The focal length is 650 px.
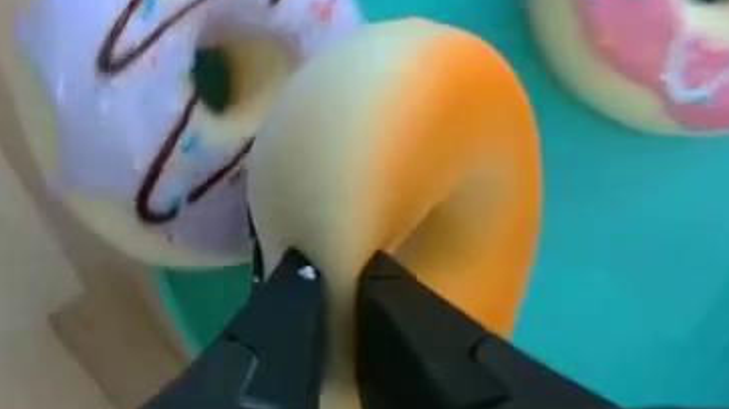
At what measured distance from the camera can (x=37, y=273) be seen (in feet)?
0.540

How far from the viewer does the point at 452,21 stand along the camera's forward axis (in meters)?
0.180

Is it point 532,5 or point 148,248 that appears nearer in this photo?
point 148,248

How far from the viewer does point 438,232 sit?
0.127 metres

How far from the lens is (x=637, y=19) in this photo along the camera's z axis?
15.7 centimetres

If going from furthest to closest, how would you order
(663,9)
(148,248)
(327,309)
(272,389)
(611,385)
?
1. (611,385)
2. (663,9)
3. (148,248)
4. (327,309)
5. (272,389)

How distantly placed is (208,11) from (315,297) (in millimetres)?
65

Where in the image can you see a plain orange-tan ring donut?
(419, 198)

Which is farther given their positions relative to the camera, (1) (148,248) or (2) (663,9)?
(2) (663,9)

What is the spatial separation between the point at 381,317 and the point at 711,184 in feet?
0.453

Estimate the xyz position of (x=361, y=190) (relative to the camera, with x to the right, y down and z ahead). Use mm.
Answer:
(-1, -2, 97)

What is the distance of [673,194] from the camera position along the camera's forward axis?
187 millimetres

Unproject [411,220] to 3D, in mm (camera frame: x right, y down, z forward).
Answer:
(7, 2, 108)

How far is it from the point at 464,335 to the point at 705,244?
136 millimetres

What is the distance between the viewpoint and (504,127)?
0.415 ft

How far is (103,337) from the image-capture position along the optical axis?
0.167 m

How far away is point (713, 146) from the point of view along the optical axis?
188mm

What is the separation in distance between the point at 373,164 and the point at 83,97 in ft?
0.167
